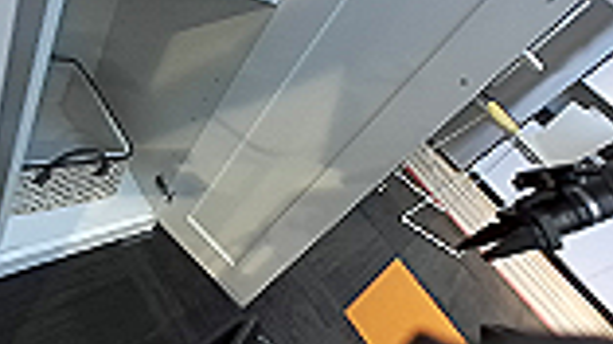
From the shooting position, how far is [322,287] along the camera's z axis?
1373mm

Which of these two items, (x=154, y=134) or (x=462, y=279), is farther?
(x=462, y=279)

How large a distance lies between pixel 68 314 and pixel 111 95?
0.640 meters

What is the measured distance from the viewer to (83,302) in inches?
34.79

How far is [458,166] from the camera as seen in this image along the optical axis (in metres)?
3.576

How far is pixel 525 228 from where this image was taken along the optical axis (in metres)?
0.424

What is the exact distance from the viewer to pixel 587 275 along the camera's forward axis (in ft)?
10.186

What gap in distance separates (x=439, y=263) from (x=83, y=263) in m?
1.771

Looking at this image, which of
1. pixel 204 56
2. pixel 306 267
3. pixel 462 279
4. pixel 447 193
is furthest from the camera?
pixel 447 193

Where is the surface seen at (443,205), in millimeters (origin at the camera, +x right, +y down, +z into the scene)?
(1046, 256, 2692)

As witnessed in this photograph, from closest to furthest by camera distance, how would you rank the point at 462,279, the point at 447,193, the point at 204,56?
the point at 204,56 < the point at 462,279 < the point at 447,193

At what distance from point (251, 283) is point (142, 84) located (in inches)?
26.40

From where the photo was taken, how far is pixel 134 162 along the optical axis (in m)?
1.123

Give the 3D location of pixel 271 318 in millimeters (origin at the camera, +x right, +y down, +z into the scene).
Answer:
(-117, 489, 1151)

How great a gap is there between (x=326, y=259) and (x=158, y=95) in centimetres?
92.0

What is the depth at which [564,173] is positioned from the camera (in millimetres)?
448

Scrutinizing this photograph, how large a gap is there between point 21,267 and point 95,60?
0.622 meters

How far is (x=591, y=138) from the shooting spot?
1933 millimetres

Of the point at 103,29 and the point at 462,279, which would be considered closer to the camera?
the point at 103,29

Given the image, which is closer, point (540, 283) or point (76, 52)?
point (76, 52)

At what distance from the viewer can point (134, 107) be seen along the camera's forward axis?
105.5 centimetres

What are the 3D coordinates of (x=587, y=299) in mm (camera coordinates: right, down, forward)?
(2530, 1144, 3144)

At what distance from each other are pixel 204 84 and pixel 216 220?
0.394 m
